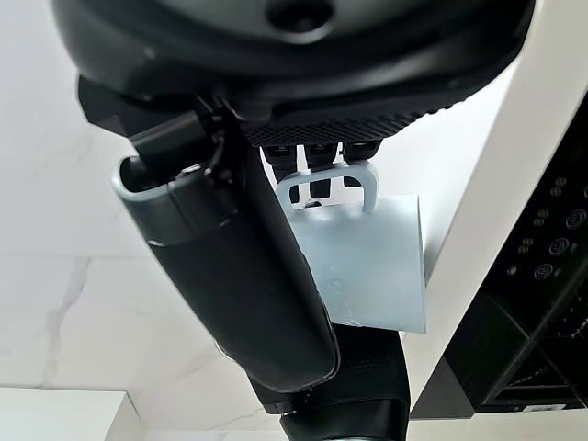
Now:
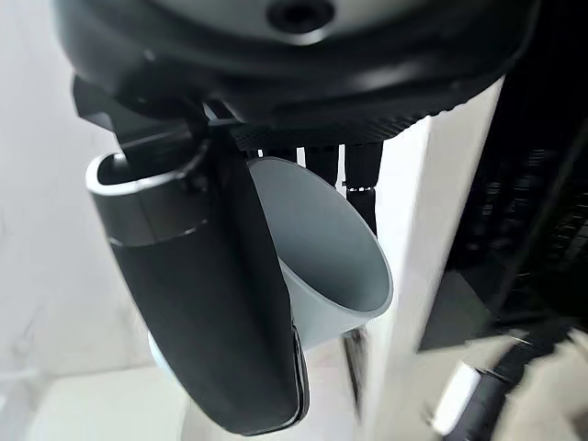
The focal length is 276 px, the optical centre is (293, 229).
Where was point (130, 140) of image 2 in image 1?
on the gripper
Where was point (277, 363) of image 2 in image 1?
on the gripper
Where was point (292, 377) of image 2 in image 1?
on the gripper
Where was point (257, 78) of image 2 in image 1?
on the gripper
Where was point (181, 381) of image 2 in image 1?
on the gripper
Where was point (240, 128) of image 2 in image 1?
on the gripper
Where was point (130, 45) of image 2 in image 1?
on the gripper
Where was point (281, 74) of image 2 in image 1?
on the gripper
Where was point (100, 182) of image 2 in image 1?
on the gripper
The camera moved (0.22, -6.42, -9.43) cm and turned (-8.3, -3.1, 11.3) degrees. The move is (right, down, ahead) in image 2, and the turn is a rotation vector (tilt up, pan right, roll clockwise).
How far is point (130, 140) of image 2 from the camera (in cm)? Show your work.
Match in image 1: it moves with the camera, so can't triangulate
Estimated depth ~ 5.4 cm
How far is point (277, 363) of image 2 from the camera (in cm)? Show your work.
Match in image 1: it moves with the camera, so can't triangulate
Estimated depth ~ 7.9 cm
